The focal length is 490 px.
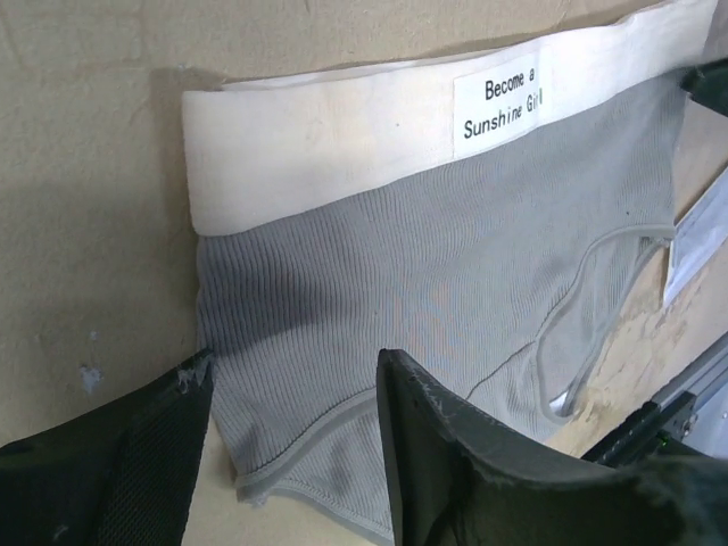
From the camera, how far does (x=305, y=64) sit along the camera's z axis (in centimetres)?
13.9

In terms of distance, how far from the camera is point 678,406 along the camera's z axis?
514 mm

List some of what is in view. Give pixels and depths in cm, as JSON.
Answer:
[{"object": "waistband", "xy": [329, 149], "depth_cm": 15.3}, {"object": "grey cloth", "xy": [432, 262], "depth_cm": 20.1}]

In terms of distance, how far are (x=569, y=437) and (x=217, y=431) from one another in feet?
0.996

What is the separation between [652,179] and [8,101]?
1.084 ft

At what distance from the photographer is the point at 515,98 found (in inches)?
7.94

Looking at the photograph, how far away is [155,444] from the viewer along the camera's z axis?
92 millimetres

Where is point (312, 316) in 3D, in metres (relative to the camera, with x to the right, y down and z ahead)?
(-0.018, 0.015, 0.169)

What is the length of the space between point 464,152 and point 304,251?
78mm

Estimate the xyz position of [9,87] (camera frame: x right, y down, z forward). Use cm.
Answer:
(-7.4, -3.9, 9.6)

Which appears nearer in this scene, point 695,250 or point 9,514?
point 9,514

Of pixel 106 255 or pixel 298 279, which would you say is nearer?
pixel 106 255

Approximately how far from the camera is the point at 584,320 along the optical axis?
31.6 centimetres

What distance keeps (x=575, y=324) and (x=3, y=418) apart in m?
0.293

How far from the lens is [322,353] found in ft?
0.585

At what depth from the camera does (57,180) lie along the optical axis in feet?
0.351

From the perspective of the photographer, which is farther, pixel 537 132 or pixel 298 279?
pixel 537 132

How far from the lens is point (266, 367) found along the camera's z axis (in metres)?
0.163
